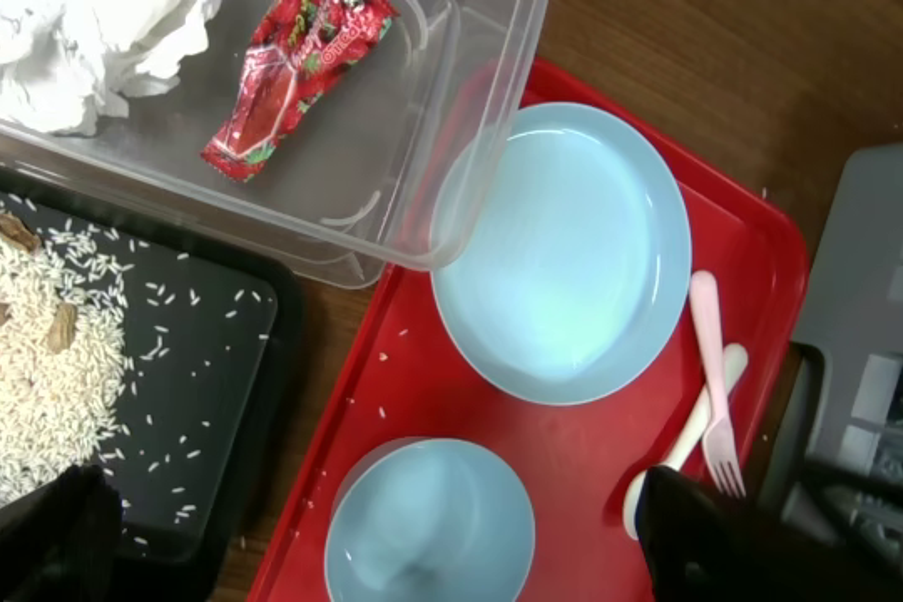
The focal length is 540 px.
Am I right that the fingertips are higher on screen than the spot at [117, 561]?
Yes.
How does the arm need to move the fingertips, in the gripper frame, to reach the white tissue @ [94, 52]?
Left 133 mm / up 67 mm / forward 206 mm.
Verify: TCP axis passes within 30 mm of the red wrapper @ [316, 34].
No.
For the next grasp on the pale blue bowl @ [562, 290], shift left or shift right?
Right.
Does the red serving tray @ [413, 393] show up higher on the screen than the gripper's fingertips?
Yes.
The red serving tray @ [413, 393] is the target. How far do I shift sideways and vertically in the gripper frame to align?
Right 21 mm / down 121 mm.
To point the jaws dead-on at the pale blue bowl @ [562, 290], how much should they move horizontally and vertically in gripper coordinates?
Right 119 mm / down 75 mm.
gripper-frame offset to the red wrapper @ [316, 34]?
Left 33 mm / up 74 mm / forward 253 mm.
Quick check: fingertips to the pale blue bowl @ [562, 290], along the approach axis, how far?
248 mm.
